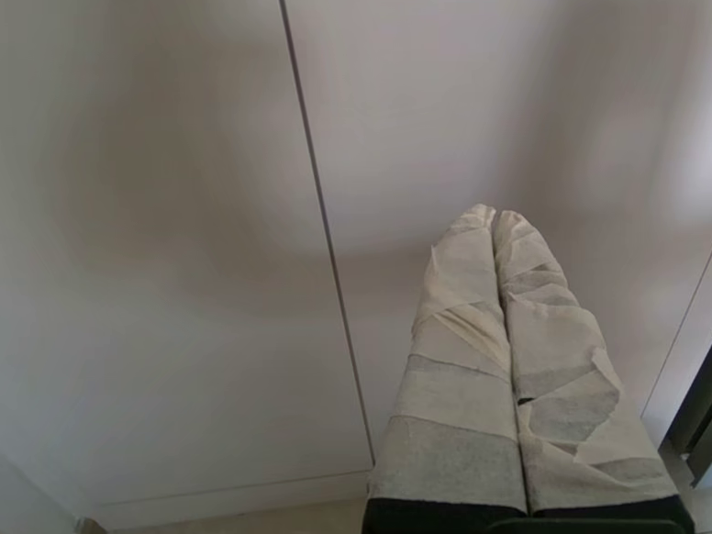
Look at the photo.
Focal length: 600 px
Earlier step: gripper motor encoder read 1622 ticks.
At what distance from the camera does the spot at pixel 608,281 appear? A rough figure will do.
~701 millimeters

I'm checking: the spot at pixel 351,260 further than 440 millimeters from the camera? (yes/no)
Yes

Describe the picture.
Two gripper fingers wrapped in pale tape point toward smooth whitish panels separated by a thin dark seam.

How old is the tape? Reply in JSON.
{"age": null, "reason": "can't tell from the photo"}

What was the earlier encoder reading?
1622 ticks

For this image, is the point at 126,154 less than 400 millimeters away from the camera? (yes/no)
No

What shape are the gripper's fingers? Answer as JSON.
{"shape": "long and tapered, with rounded tips"}

